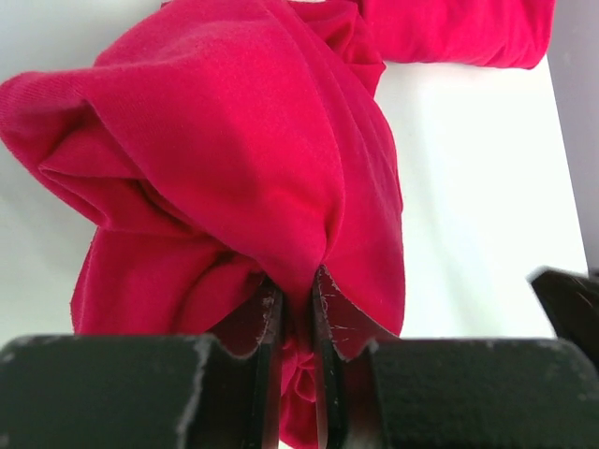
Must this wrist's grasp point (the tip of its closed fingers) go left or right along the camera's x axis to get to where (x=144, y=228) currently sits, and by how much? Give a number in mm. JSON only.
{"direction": "left", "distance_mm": 47}

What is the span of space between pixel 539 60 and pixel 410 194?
18.7 cm

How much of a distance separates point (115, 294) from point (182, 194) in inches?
1.69

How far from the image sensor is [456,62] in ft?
0.980

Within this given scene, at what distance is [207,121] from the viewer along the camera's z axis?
10.4cm

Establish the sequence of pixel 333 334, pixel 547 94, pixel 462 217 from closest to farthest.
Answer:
pixel 333 334
pixel 462 217
pixel 547 94

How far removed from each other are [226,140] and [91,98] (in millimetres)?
36

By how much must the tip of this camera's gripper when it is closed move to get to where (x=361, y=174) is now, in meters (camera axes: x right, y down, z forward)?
(0.030, -0.041, 0.016)

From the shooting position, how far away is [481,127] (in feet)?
1.069

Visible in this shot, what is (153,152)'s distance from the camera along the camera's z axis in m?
0.101

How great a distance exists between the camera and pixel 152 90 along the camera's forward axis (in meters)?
0.098

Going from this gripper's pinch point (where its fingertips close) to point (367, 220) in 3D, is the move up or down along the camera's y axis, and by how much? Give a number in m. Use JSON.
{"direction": "up", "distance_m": 0.020}

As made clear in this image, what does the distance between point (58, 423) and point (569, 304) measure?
200 millimetres

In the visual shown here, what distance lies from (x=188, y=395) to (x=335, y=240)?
110 millimetres

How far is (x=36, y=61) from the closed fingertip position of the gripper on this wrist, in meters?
0.149

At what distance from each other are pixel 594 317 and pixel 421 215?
15.2cm

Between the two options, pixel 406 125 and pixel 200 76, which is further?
pixel 406 125

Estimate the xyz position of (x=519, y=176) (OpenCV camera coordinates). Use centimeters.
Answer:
(22.6, -5.1, 36.8)

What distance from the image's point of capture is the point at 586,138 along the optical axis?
0.446m

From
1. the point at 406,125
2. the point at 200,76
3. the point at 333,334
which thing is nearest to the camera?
the point at 333,334

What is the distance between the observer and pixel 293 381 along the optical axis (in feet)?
0.422

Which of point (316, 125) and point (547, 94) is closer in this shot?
point (316, 125)

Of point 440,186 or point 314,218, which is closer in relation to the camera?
point 314,218

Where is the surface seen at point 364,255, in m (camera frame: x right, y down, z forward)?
(0.030, 0.014, 0.166)

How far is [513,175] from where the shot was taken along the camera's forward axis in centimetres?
36.2

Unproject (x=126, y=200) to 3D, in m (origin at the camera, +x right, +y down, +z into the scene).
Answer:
(-0.053, -0.008, 0.113)

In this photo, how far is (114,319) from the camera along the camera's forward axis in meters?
0.120
